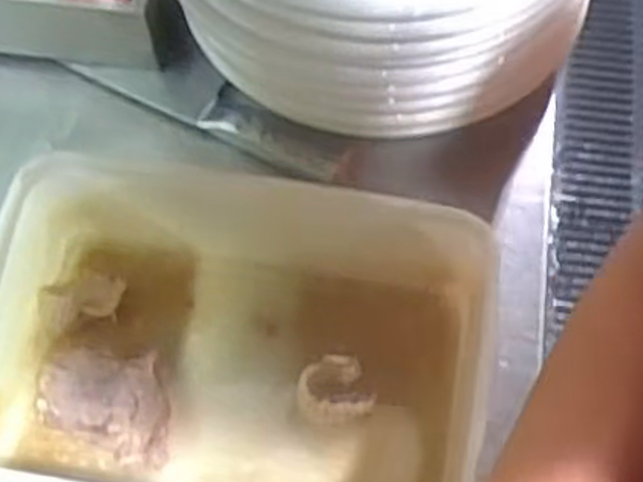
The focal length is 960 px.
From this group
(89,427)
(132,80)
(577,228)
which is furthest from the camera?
(577,228)

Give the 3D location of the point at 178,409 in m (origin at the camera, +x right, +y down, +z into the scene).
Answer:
(-0.093, 0.109, 0.619)

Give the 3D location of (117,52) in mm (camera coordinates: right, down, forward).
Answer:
(-148, -135, 719)

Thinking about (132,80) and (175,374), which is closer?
(175,374)

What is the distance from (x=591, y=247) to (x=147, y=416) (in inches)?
46.64

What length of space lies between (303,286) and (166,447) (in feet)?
0.47

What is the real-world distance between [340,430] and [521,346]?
0.444 ft

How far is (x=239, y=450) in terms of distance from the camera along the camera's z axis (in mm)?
608

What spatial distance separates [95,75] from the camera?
740 millimetres

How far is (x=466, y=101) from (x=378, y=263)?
0.399 ft

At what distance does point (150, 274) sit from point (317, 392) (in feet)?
0.49

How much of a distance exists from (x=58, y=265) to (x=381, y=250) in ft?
0.73

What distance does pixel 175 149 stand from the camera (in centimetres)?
72.1

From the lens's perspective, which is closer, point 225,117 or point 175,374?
point 175,374

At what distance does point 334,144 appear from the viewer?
2.226 feet

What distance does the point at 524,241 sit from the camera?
2.194ft

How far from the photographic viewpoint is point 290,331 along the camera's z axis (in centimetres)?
64.4

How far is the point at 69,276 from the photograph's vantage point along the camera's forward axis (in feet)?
2.17

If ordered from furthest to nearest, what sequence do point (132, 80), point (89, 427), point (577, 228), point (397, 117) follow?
point (577, 228), point (132, 80), point (397, 117), point (89, 427)

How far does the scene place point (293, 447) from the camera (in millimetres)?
607

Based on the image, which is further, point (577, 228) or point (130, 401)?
point (577, 228)

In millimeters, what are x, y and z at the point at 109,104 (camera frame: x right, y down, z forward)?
(-159, -102, 744)

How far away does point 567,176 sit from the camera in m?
1.69
